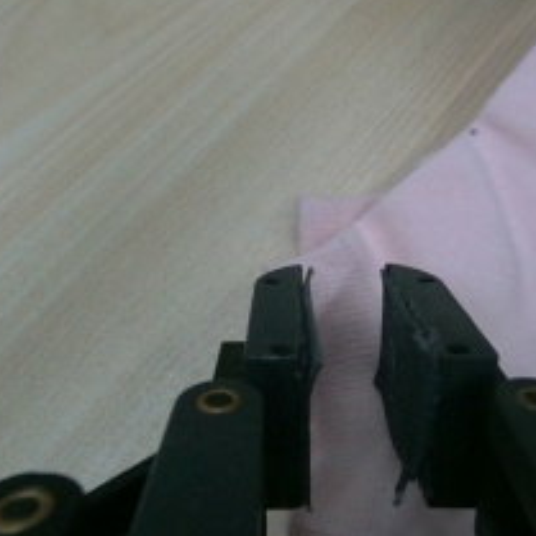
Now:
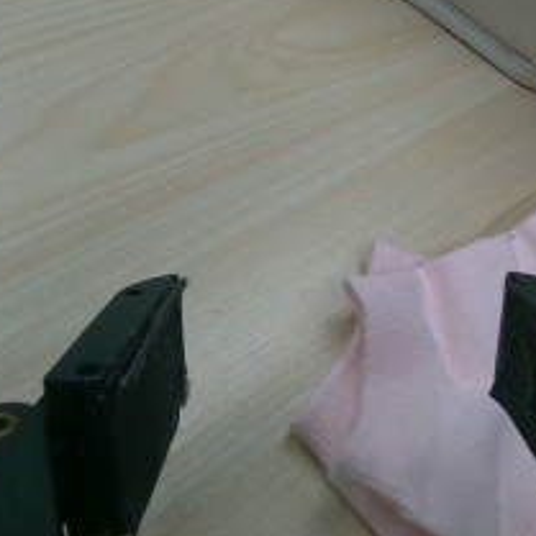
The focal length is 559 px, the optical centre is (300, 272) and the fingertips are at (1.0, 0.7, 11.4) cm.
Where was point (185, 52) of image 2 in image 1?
[34, 6]
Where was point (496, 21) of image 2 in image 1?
out of view
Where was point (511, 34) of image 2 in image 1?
out of view
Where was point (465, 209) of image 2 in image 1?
[408, 100]
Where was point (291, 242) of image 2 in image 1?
[198, 210]
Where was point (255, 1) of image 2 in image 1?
out of view
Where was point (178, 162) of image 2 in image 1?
[50, 151]
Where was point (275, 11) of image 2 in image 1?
out of view
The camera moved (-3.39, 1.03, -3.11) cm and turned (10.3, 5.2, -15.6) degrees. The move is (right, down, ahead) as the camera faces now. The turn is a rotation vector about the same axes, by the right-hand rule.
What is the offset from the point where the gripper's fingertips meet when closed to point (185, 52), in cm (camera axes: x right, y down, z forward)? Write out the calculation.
In image 1: (34, 6)
Lens distortion: small
With the camera's turn undone = (34, 6) rotated by (-10.3, -5.2, 15.6) degrees = (60, 47)
Disparity in x = 60 − 185 = -125 px
Pixels from centre = 60 − 300 = -240 px
Depth = (focal length × move right − pixels from centre × move ahead) / disparity = (559 × (-3.39) − (-240) × (-3.11)) / (-125) = (-1895.01 − 746.4) / (-125) = -2641.41 / (-125) = 21.1 cm
Right of the camera = (x − centre x) × depth / focal length = (185 − 300) × 21.1 / 559 = -4.3 cm
Down from the camera = (y − centre y) × depth / focal length = (52 − 272) × 21.1 / 559 = -8.3 cm
Offset = (right, down, depth) − fingertips = (-4.3, -8.3, 21.1) − (1.0, 0.7, 11.4) = (-5.3, -9.0, 9.7) cm
Between the fingers? no
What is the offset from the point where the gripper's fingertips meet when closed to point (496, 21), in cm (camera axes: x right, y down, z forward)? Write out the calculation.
In image 1: out of view, so can't triangulate
Depth by eye ≈ 22.9 cm
Right of the camera = (x − centre x) × depth / focal length = (496 − 300) × 22.9 / 559 = 8.0 cm
Down from the camera = (y − centre y) × depth / focal length = (21 − 272) × 22.9 / 559 = -10.3 cm
Offset = (right, down, depth) − fingertips = (8.0, -10.3, 22.9) − (1.0, 0.7, 11.4) = (7.0, -11.0, 11.5) cm
Between the fingers? no
